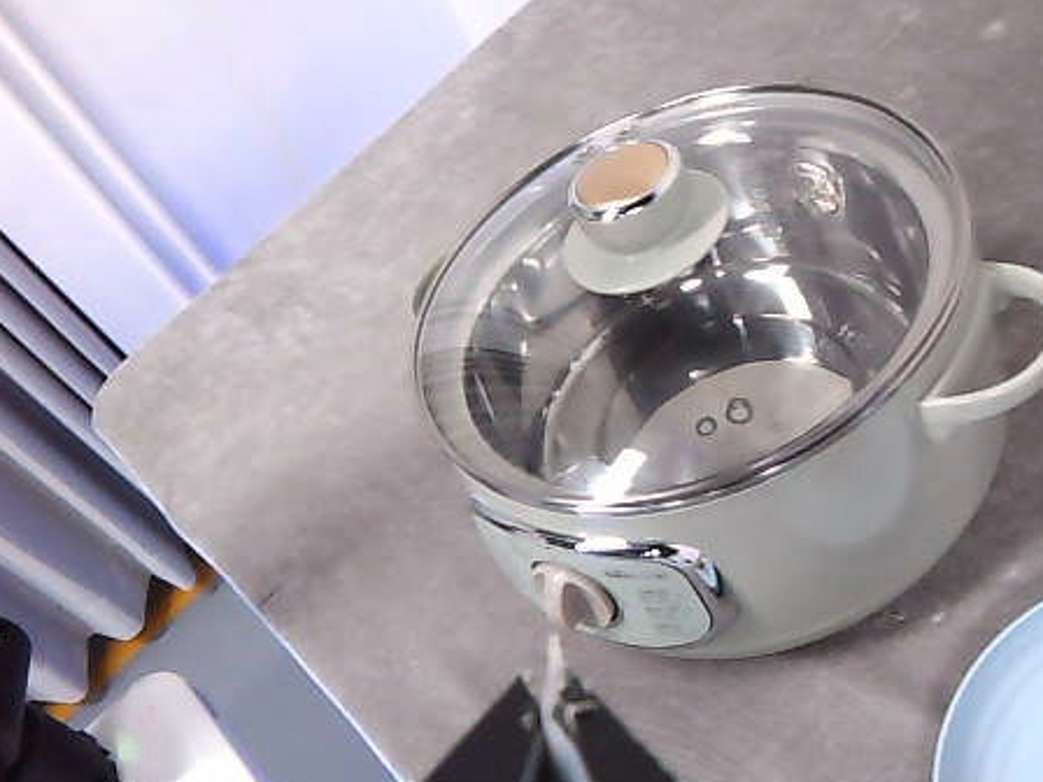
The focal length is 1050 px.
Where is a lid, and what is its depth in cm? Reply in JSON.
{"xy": [776, 231], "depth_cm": 50.6}
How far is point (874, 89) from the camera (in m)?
0.681
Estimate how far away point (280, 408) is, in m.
0.726
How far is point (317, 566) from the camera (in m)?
0.625
